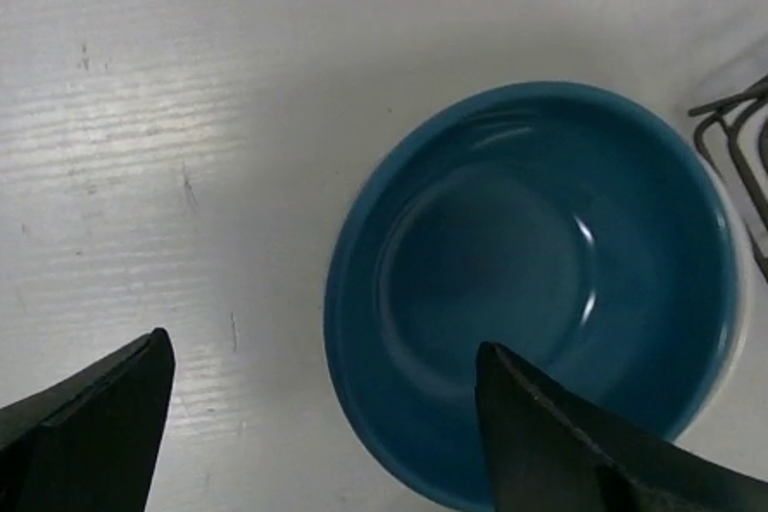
### Align with the plain blue bowl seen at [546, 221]: left or right?
right

